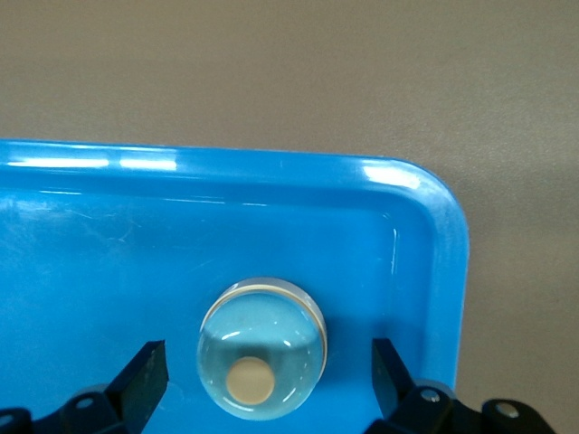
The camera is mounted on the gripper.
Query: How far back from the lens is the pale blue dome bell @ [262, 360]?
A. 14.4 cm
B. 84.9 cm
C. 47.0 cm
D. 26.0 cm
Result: A
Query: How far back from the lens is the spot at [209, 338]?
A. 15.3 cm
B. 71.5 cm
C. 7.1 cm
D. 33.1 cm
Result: A
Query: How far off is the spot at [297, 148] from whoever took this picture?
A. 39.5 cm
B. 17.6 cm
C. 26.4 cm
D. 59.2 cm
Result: B
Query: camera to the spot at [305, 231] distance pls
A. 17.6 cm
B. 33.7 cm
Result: A
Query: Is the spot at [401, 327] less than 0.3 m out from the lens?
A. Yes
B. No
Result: A
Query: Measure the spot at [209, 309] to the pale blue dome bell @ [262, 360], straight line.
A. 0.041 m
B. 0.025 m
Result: A
